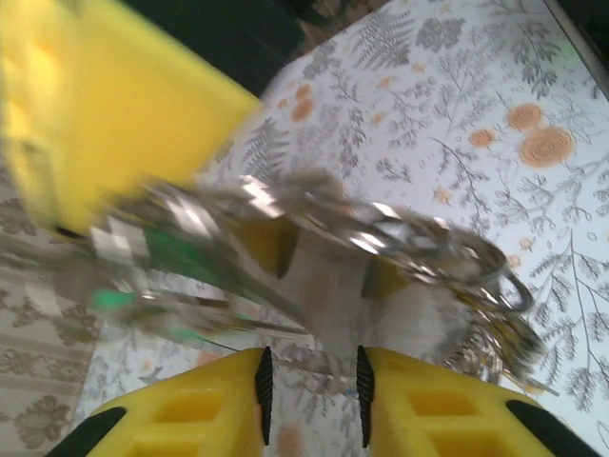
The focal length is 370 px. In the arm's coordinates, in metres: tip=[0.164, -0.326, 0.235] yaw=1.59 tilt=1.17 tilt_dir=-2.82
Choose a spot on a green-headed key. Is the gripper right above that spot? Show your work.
Green-headed key: pixel (176, 252)
Where the gripper would land: (510, 440)
Gap right in the picture ~ 0.000 m
Gap up in the picture ~ 0.011 m
Picture right, in the arm's axes = (cos(yaw), sin(yaw)) = (cos(1.59), sin(1.59)) = (-0.019, 1.000)
Picture up, in the arm's axes = (-sin(yaw), cos(yaw)) = (-1.000, -0.019)
Move = gap right * picture right + gap up * picture up = 0.000 * (-0.019, 1.000) + 0.011 * (-1.000, -0.019) = (-0.011, 0.000) m
Goal = tip + move = (0.164, -0.326) + (-0.011, 0.000) = (0.153, -0.326) m
Length of the move = sqrt((-0.011)**2 + 0.000**2) = 0.011 m
Lined up (within 0.02 m)? 0.011 < 0.02, so yes
